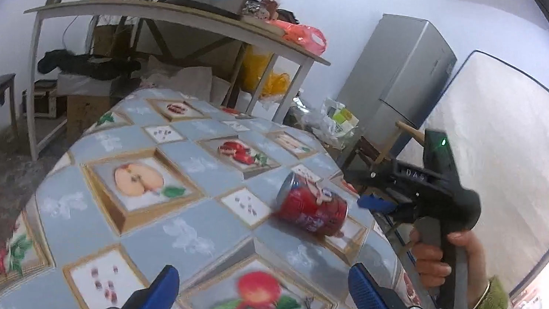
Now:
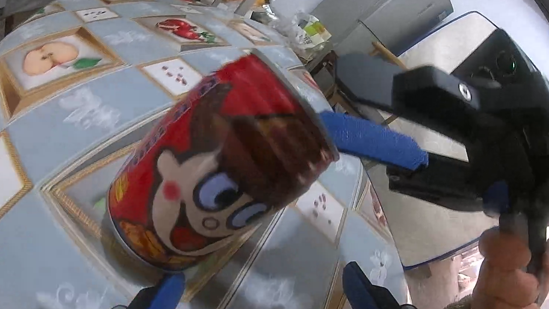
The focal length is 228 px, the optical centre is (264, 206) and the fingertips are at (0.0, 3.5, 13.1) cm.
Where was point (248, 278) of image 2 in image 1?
out of view
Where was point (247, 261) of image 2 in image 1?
out of view
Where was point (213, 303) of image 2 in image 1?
out of view
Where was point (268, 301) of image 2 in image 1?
out of view
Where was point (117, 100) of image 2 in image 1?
[209, 231]
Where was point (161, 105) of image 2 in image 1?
[242, 235]
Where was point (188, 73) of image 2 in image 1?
[255, 203]
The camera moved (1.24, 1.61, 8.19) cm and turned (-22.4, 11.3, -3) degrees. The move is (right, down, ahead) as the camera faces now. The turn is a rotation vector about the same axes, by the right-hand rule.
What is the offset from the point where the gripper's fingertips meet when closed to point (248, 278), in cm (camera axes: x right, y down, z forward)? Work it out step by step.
Match in image 1: out of view, so can't triangulate
Depth ≈ 14.6 cm
Right of the camera ≈ -1.1 cm
Down from the camera ≈ 4.8 cm
Offset = (right, down, depth) - fingertips = (-1.1, 4.8, 14.6) - (0.0, 3.5, 13.1) = (-1.1, 1.3, 1.5) cm
Between the fingers? maybe
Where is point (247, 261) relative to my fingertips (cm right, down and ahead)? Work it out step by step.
Match in image 1: out of view, so can't triangulate
Depth ≈ 15.1 cm
Right of the camera = (x - centre x) * depth / focal length = (247 - 264) * 15.1 / 228 = -1.1 cm
Down from the camera = (y - centre y) * depth / focal length = (261 - 206) * 15.1 / 228 = 3.6 cm
Offset = (right, down, depth) - fingertips = (-1.1, 3.6, 15.1) - (0.0, 3.5, 13.1) = (-1.1, 0.1, 2.0) cm
Between the fingers? no
